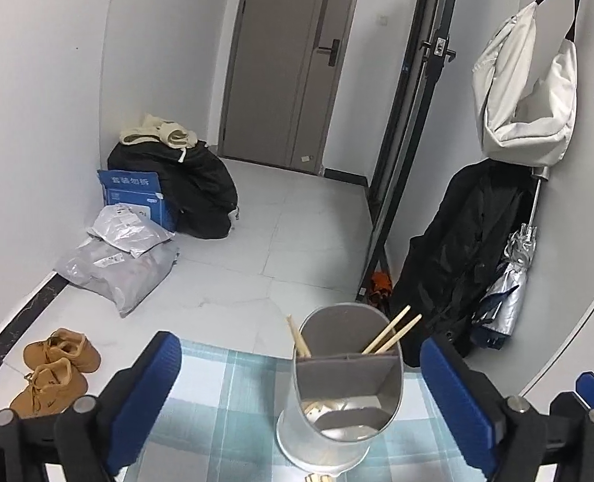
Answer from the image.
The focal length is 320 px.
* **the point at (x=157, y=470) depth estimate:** 0.26 metres
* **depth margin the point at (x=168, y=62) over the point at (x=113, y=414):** 1.39 metres
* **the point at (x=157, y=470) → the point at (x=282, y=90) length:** 2.47 metres
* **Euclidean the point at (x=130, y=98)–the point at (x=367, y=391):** 1.47 metres
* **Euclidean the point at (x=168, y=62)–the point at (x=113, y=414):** 1.84 metres
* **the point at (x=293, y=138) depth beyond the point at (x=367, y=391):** 2.16 metres
